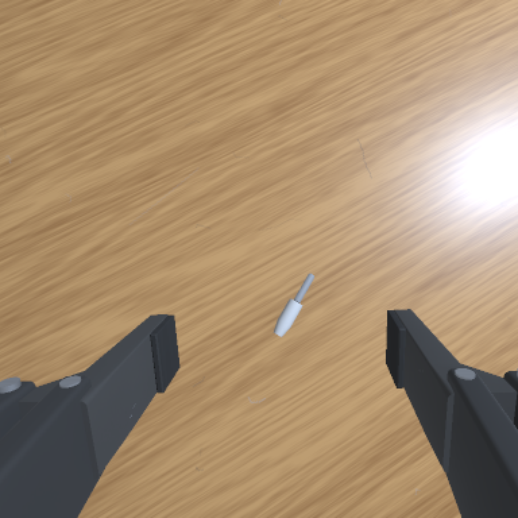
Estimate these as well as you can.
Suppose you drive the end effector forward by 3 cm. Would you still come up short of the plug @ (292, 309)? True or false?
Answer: True
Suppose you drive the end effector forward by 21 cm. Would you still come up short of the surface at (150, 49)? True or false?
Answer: False
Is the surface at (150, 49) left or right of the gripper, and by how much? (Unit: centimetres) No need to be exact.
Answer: That's 8 cm left.
